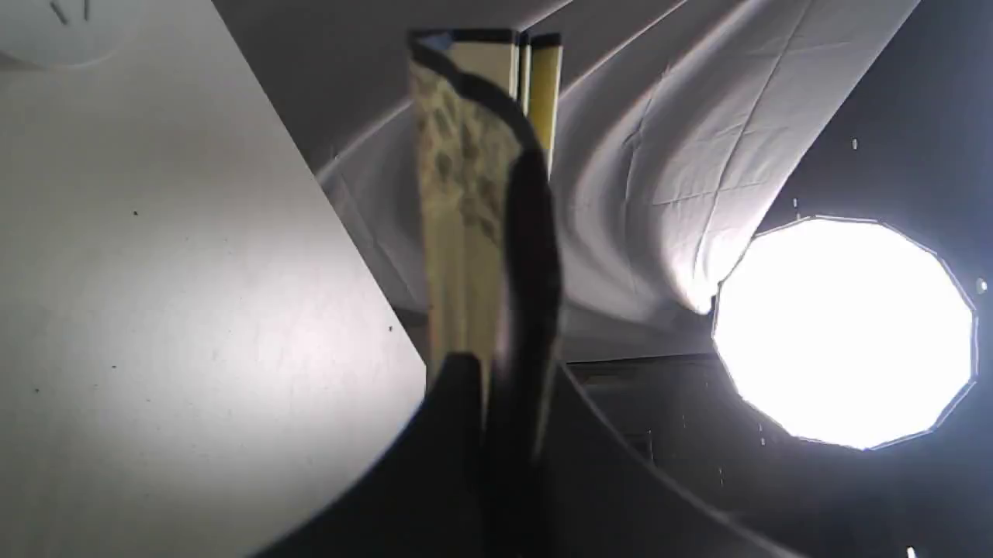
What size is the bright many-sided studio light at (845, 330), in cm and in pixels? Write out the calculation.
True span: about 91.1 cm
Opposite edges: (835, 444), (855, 220)
Span in pixels = sqrt((855 - 835)^2 + (444 - 220)^2) = 225 px
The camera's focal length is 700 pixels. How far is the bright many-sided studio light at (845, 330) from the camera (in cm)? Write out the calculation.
Depth = focal length * true span / span in pixels = 700 * 91.1 / 225 = 283.4 cm
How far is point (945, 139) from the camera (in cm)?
340.4
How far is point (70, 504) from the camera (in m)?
0.24
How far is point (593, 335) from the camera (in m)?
3.06
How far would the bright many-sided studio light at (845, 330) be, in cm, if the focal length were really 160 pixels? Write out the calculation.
Depth = focal length * true span / span in pixels = 160 * 91.1 / 225 = 64.8 cm
